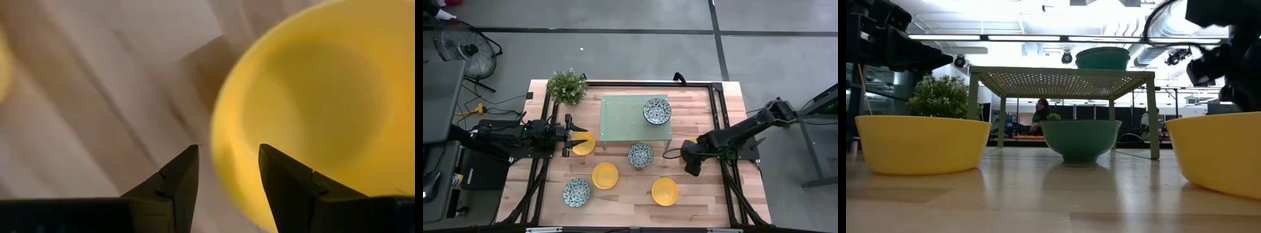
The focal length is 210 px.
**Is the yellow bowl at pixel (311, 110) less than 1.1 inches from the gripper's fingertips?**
no

